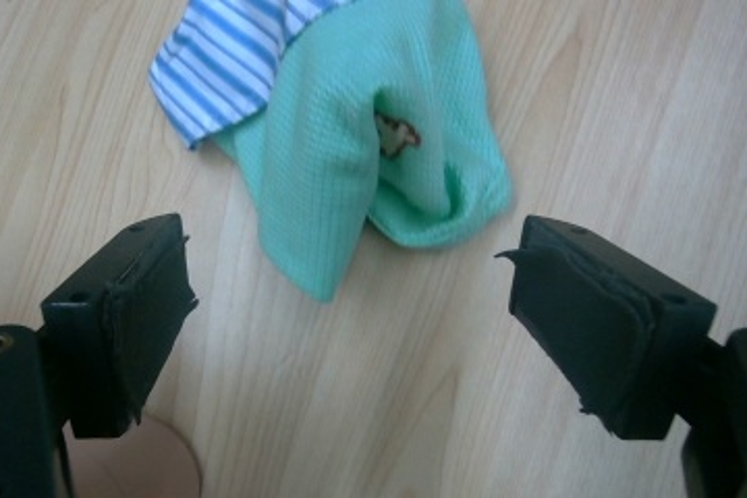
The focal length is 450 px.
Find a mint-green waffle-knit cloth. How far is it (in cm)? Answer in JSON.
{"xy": [382, 59], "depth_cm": 13.0}
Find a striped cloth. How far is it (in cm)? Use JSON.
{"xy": [218, 59], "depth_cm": 19.0}
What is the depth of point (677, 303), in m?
0.07
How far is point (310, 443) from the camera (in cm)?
18.2
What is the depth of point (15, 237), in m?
0.23
